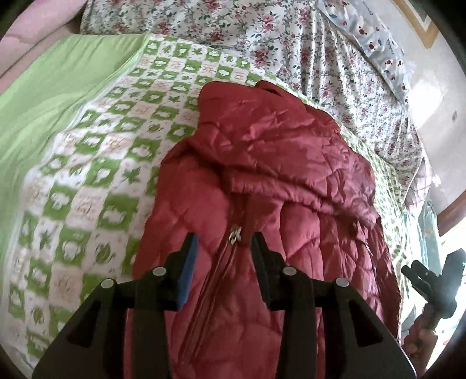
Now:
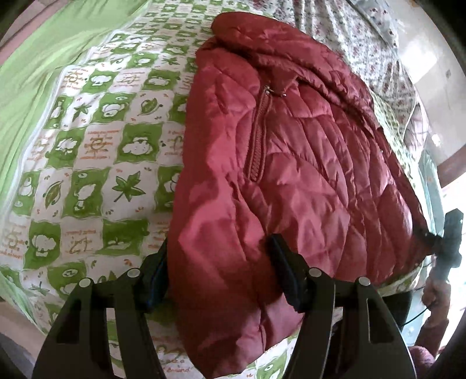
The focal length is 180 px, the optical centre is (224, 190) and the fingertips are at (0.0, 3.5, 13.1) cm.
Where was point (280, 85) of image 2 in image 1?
[251, 228]
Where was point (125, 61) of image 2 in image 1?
[84, 172]
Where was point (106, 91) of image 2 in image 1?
[64, 221]
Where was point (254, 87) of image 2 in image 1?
[215, 240]
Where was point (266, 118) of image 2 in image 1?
[220, 285]
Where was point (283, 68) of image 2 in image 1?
[263, 194]
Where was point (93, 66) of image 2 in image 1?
[53, 176]
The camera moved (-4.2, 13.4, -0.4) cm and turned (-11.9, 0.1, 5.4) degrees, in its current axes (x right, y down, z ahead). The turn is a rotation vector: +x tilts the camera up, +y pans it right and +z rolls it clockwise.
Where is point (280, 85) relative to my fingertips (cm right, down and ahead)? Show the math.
Same point in image 1: (251, 228)
Lens distortion: too large to triangulate
Estimated depth ≈ 19.9 cm
Right of the camera ≈ 7.4 cm
Down from the camera ≈ -13.7 cm
From the fingertips = (right, down, depth) - fingertips = (7.4, -13.7, 19.9) - (0.0, 3.5, 13.1) = (7.4, -17.2, 6.8) cm
Would the fingertips close on that exact spot? no
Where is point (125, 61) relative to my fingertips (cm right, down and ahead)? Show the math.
Same point in image 1: (84, 172)
Lens distortion: too large to triangulate
Estimated depth ≈ 17.1 cm
Right of the camera ≈ -13.6 cm
Down from the camera ≈ -17.7 cm
From the fingertips = (right, down, depth) - fingertips = (-13.6, -17.7, 17.1) - (0.0, 3.5, 13.1) = (-13.6, -21.2, 4.0) cm
Would the fingertips close on that exact spot? no
